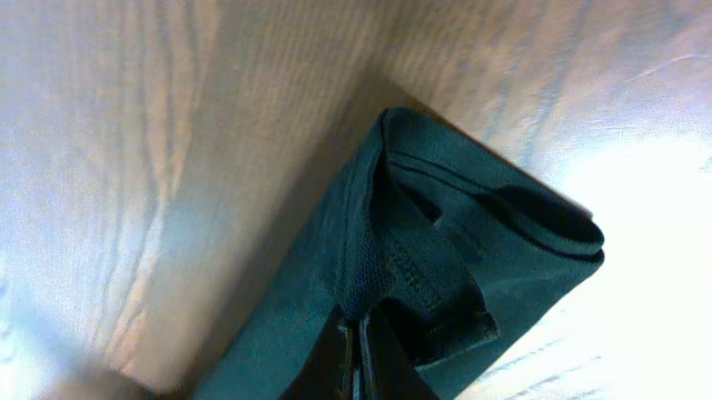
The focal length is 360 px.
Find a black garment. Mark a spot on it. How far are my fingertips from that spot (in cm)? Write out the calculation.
Where the fingertips would meet: at (351, 330), depth ≈ 9.5 cm
Black garment: at (487, 246), depth ≈ 17.1 cm
Forward = object depth − fingertip depth = 17.1 − 9.5 = 7.6 cm
Right of the fingertips ≈ 6.4 cm
Down from the fingertips ≈ -1.2 cm
Total distance = √(forward² + right² + down²) = √(7.6² + 6.4² + (-1.2)²) = 10.0 cm
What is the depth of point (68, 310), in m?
0.422
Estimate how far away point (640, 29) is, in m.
0.127
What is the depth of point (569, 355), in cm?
18.5
